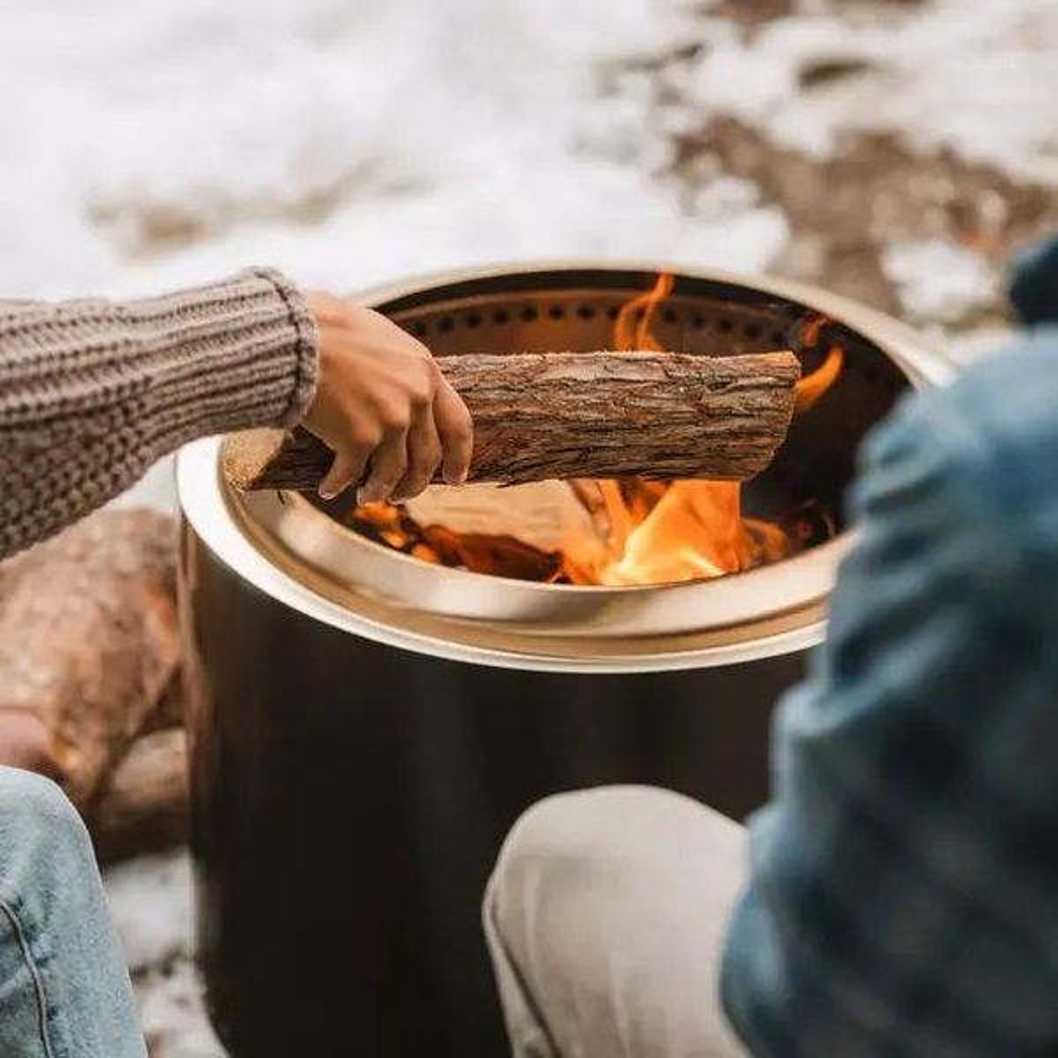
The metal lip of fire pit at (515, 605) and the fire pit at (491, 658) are 0.04 m apart.
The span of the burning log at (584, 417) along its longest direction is 0.35 m.
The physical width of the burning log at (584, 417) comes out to 0.08 m.
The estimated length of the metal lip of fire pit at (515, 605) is 0.45 m.
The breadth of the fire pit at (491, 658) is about 0.57 m.
